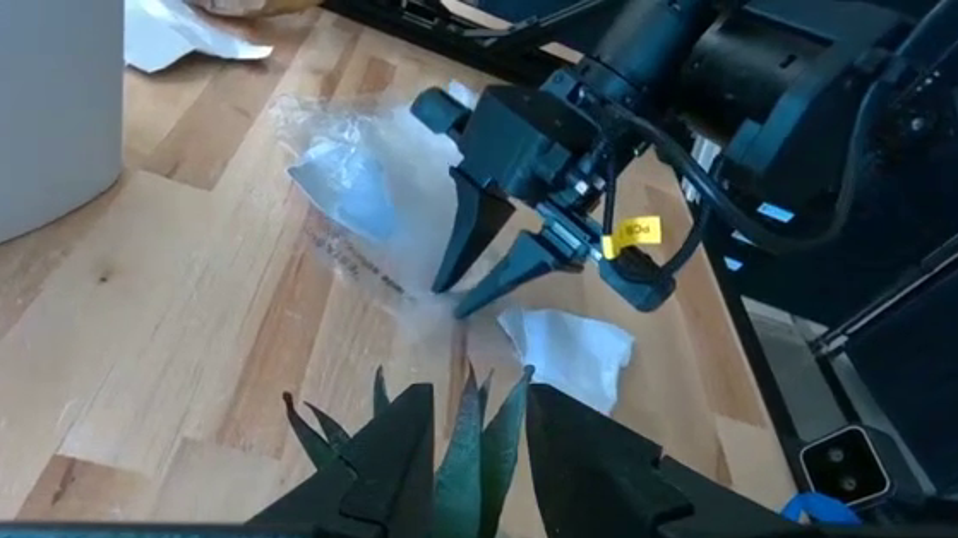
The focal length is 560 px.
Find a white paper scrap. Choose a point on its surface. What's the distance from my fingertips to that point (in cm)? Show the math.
Where the fingertips would meet: pixel (476, 409), depth ≈ 11.0 cm
White paper scrap: pixel (568, 352), depth ≈ 35.5 cm
Ahead = object depth - fingertip depth = 35.5 - 11.0 = 24.5 cm
Right of the fingertips ≈ 8.1 cm
Down from the fingertips ≈ 0.6 cm
Distance = sqrt(ahead^2 + right^2 + down^2) = sqrt(24.5^2 + 8.1^2 + 0.6^2) = 25.8 cm
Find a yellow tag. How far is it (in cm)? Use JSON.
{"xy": [636, 232], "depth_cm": 27.6}
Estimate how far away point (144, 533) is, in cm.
3.5
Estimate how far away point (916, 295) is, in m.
1.774
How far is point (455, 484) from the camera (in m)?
0.157
